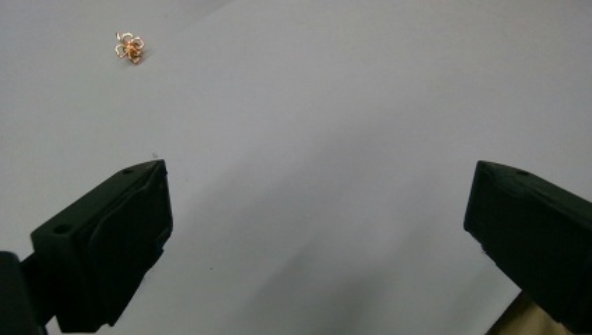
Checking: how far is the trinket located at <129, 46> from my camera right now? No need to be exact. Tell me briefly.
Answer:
Somewhere near 0.21 m.
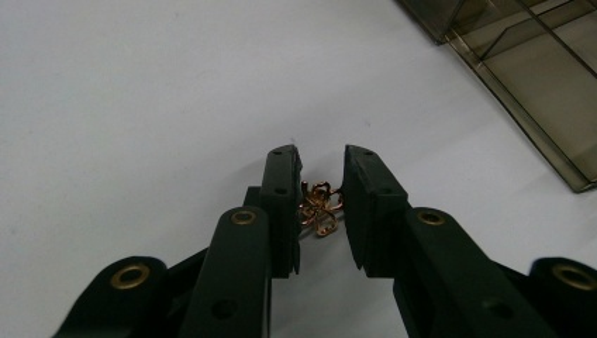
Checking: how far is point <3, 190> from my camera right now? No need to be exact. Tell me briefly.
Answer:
Somewhere near 0.11 m.
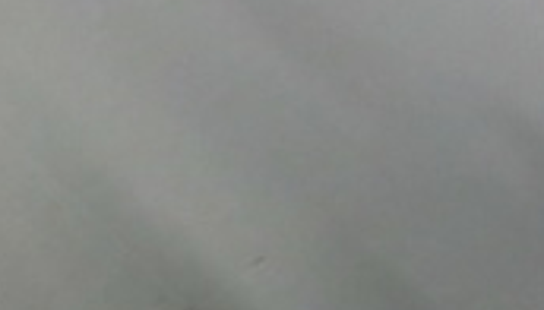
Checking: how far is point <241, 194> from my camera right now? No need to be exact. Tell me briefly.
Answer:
Somewhere near 0.15 m.
